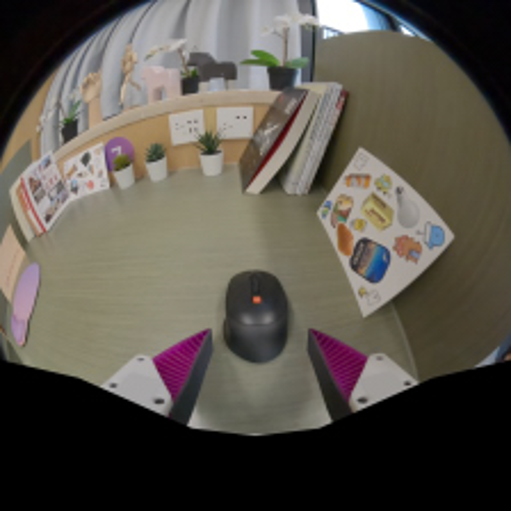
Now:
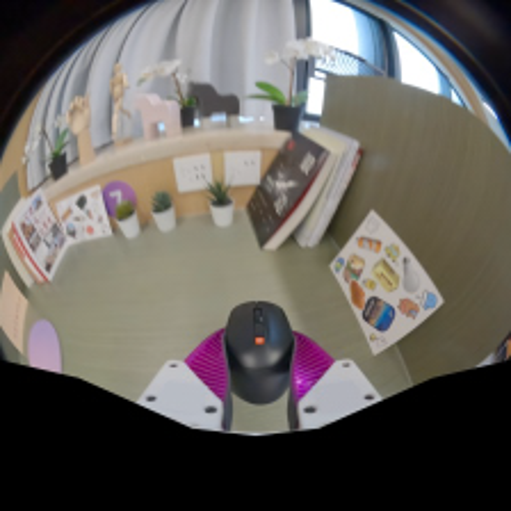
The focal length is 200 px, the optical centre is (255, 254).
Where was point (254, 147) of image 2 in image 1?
[246, 103]
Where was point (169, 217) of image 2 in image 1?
[161, 167]
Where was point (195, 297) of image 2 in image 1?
[164, 231]
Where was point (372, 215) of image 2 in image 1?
[361, 151]
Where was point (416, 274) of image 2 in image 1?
[414, 204]
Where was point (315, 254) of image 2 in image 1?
[303, 201]
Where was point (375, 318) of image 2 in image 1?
[365, 266]
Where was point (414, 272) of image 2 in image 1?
[410, 202]
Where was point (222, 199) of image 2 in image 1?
[211, 149]
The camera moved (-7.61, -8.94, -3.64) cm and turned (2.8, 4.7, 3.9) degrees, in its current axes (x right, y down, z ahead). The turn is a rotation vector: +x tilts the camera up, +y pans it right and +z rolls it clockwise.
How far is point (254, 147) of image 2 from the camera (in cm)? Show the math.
Match in image 1: (246, 103)
Lens distortion: too large to triangulate
Depth ≈ 42.9 cm
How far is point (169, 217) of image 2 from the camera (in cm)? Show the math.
Match in image 1: (161, 167)
Lens distortion: too large to triangulate
Depth ≈ 44.9 cm
